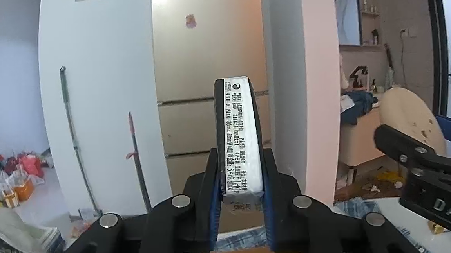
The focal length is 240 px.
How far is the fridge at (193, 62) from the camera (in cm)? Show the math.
True span ≈ 51.3 cm
Opposite edges: (154, 66), (265, 57)
Span in the image = √((265 - 154)² + (66 - 57)²) = 111 px
Depth = focal length · true span / span in the image = 240 · 51.3 / 111 = 110.9 cm
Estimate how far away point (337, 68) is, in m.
1.34
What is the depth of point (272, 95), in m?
1.74
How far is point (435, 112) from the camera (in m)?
1.52
